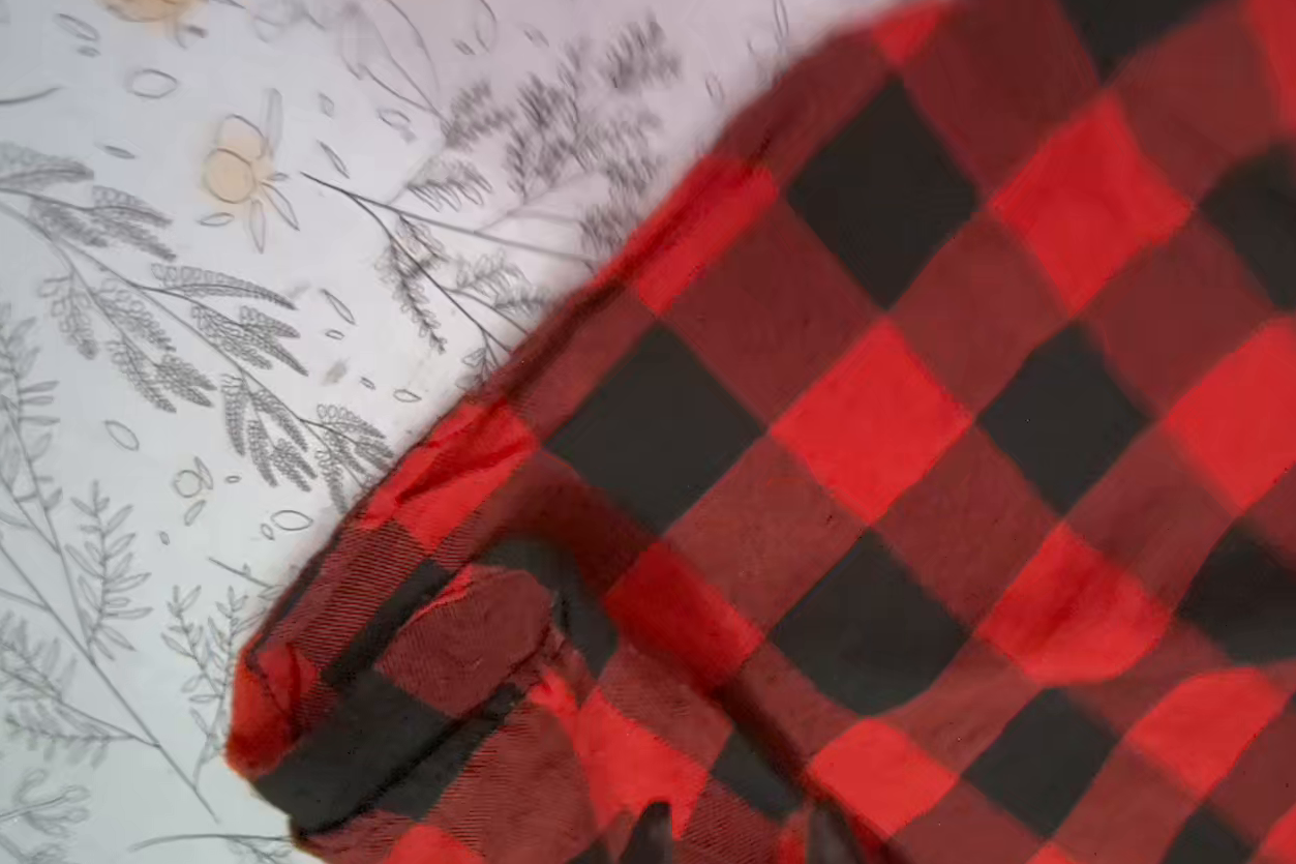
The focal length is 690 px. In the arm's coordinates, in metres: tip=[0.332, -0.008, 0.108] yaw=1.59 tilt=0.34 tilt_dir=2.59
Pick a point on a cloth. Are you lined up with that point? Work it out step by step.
Cloth: at (1036, 495)
Going straight down, the gripper lands at: (675, 585)
Error right in the image ≈ 0.099 m
Error up in the image ≈ 0.018 m
Image right, in the arm's axes = (cos(yaw), sin(yaw)) = (cos(1.59), sin(1.59)) = (-0.019, 1.000)
Image up, in the arm's axes = (-sin(yaw), cos(yaw)) = (-1.000, -0.019)
Move = error right · image right + error up · image up = 0.099 · (-0.019, 1.000) + 0.018 · (-1.000, -0.019) = (-0.020, 0.099) m
Goal = tip + move = (0.332, -0.008) + (-0.020, 0.099) = (0.312, 0.091) m
Distance to move = √((-0.020)² + 0.099²) = 0.101 m
Lined up (within 0.02 m)? 0.101 ≥ 0.02, so no
